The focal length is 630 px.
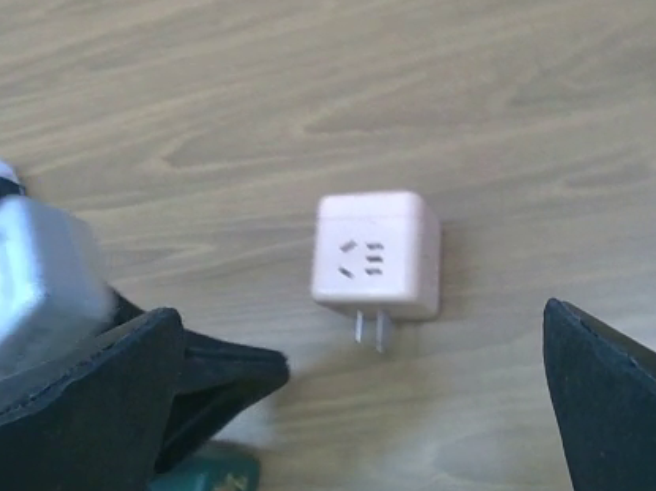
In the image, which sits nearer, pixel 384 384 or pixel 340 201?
pixel 340 201

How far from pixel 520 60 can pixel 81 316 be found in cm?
29.6

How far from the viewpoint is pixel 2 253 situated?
6.75 inches

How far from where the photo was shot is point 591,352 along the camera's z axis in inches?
4.33

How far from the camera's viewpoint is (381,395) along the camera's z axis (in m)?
0.346

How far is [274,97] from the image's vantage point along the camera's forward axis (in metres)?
0.434

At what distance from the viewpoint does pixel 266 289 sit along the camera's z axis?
39.3 centimetres

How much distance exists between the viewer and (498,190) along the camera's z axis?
13.88 inches

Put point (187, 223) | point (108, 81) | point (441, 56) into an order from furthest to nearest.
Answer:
point (108, 81) > point (187, 223) > point (441, 56)

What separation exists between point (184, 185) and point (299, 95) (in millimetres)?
101

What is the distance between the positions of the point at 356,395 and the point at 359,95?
19.1cm

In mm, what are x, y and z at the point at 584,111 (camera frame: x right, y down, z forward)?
(147, -77, 346)

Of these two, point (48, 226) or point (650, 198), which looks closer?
point (48, 226)

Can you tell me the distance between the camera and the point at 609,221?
1.062 feet

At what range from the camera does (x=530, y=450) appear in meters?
0.308

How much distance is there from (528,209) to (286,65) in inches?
7.86

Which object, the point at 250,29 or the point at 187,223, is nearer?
the point at 187,223

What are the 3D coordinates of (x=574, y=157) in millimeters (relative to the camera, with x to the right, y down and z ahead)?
(139, -50, 341)

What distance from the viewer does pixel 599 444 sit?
10.7 centimetres

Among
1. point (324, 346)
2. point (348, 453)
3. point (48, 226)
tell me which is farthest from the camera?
point (324, 346)

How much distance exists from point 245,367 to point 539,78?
0.237 metres

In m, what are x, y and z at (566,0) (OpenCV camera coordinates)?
(0.147, -0.151, 0.370)

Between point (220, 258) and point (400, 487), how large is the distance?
182 millimetres
